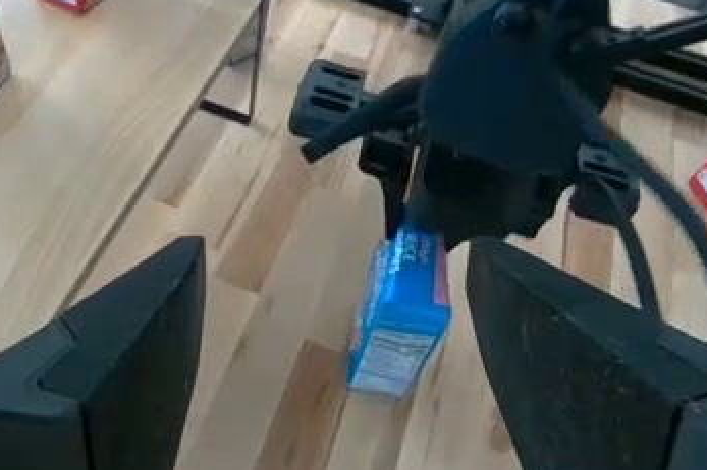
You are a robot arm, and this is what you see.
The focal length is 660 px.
The forward distance from the fingertips along the approach axis to the blue cereal box at [400, 324] is 22.4 cm.
In the wrist camera view, aligning the jaws with the blue cereal box at [400, 324] takes a move of 5.5 cm right and 16.4 cm down.
